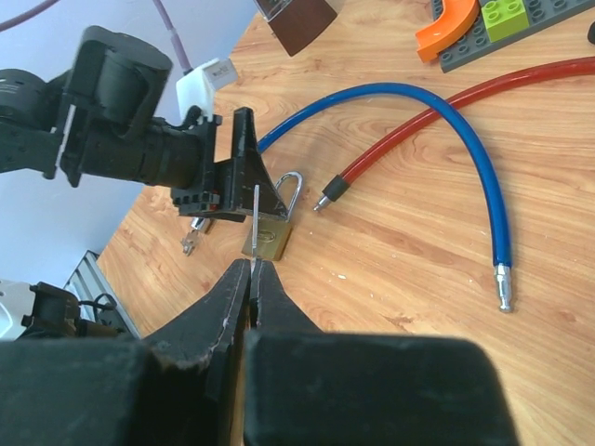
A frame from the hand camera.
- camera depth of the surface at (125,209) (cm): 80
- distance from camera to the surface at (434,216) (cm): 36
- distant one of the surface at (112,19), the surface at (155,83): surface at (112,19)
